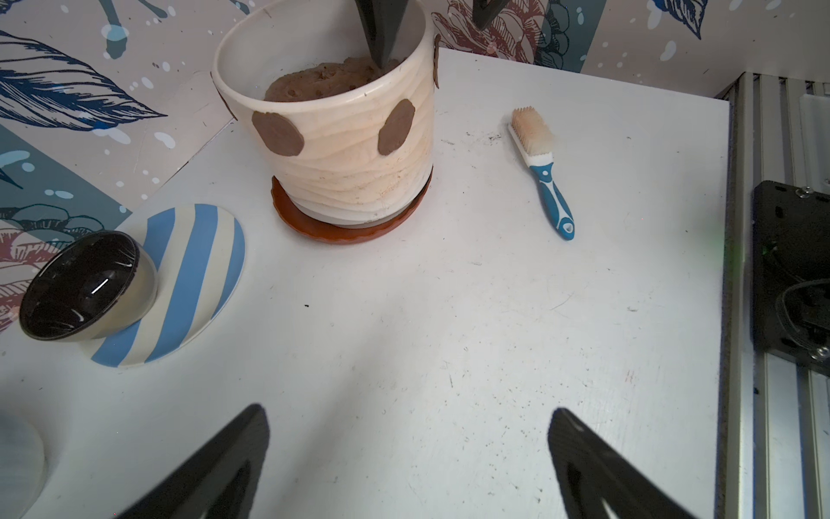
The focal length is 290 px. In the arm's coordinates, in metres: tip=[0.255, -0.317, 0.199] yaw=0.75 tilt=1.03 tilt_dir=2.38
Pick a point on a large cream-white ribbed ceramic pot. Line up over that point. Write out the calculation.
Large cream-white ribbed ceramic pot: pixel (359, 179)
Spot straight below the gripper: (432, 437)
Error right in the image ≈ -0.052 m
Error up in the image ≈ 0.183 m
Image right, in the arm's axes = (cos(yaw), sin(yaw)) = (cos(0.75), sin(0.75)) = (0.732, 0.682)
Image up, in the arm's axes = (-sin(yaw), cos(yaw)) = (-0.682, 0.732)
Move = error right * image right + error up * image up = -0.052 * (0.732, 0.682) + 0.183 * (-0.682, 0.732) = (-0.163, 0.098) m
New position = tip + move = (0.255, -0.317) + (-0.163, 0.098) = (0.092, -0.219) m
Length of the move = sqrt((-0.163)^2 + 0.098^2) = 0.190 m
Lined up before moving (within 0.02 m)? 0.190 >= 0.02, so no
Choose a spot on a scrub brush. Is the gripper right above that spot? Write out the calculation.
Scrub brush: pixel (539, 157)
Spot straight below the gripper: (432, 437)
Error right in the image ≈ 0.150 m
Error up in the image ≈ 0.287 m
Image right, in the arm's axes = (cos(yaw), sin(yaw)) = (cos(0.75), sin(0.75)) = (0.732, 0.682)
Image up, in the arm's axes = (-sin(yaw), cos(yaw)) = (-0.682, 0.732)
Move = error right * image right + error up * image up = 0.150 * (0.732, 0.682) + 0.287 * (-0.682, 0.732) = (-0.086, 0.312) m
New position = tip + move = (0.255, -0.317) + (-0.086, 0.312) = (0.169, -0.005) m
Length of the move = sqrt((-0.086)^2 + 0.312^2) = 0.324 m
Lined up (within 0.02 m)? 0.324 >= 0.02, so no
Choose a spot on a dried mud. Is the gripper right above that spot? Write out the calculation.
Dried mud: pixel (324, 83)
Spot straight below the gripper: (432, 437)
Error right in the image ≈ -0.095 m
Error up in the image ≈ 0.296 m
Image right, in the arm's axes = (cos(yaw), sin(yaw)) = (cos(0.75), sin(0.75)) = (0.732, 0.682)
Image up, in the arm's axes = (-sin(yaw), cos(yaw)) = (-0.682, 0.732)
Move = error right * image right + error up * image up = -0.095 * (0.732, 0.682) + 0.296 * (-0.682, 0.732) = (-0.271, 0.152) m
New position = tip + move = (0.255, -0.317) + (-0.271, 0.152) = (-0.016, -0.165) m
Length of the move = sqrt((-0.271)^2 + 0.152^2) = 0.311 m
Lined up (within 0.02 m)? 0.311 >= 0.02, so no
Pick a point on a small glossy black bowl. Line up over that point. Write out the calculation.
Small glossy black bowl: pixel (84, 288)
Spot straight below the gripper: (432, 437)
Error right in the image ≈ -0.375 m
Error up in the image ≈ 0.132 m
Image right, in the arm's axes = (cos(yaw), sin(yaw)) = (cos(0.75), sin(0.75)) = (0.732, 0.682)
Image up, in the arm's axes = (-sin(yaw), cos(yaw)) = (-0.682, 0.732)
Move = error right * image right + error up * image up = -0.375 * (0.732, 0.682) + 0.132 * (-0.682, 0.732) = (-0.365, -0.159) m
New position = tip + move = (0.255, -0.317) + (-0.365, -0.159) = (-0.110, -0.476) m
Length of the move = sqrt((-0.365)^2 + (-0.159)^2) = 0.398 m
Lined up before moving (within 0.02 m)? 0.398 >= 0.02, so no
